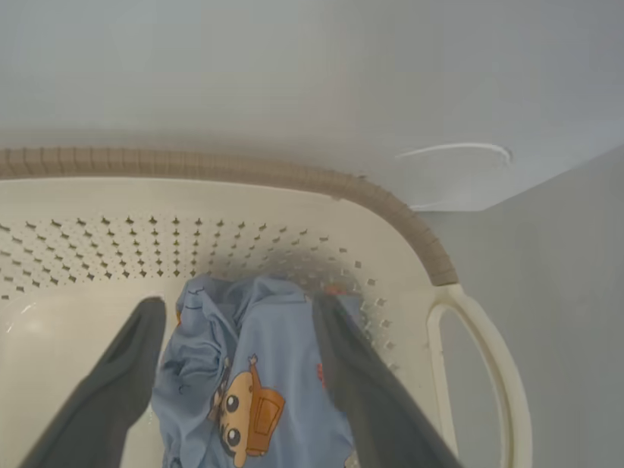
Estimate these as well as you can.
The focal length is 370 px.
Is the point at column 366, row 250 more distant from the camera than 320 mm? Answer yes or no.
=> No.
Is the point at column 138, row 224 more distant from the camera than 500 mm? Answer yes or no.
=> No.
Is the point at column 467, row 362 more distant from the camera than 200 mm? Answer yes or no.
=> Yes.
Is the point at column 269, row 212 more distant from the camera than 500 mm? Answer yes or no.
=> No.
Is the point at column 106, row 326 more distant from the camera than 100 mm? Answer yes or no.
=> Yes.
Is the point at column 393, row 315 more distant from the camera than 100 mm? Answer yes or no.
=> Yes.
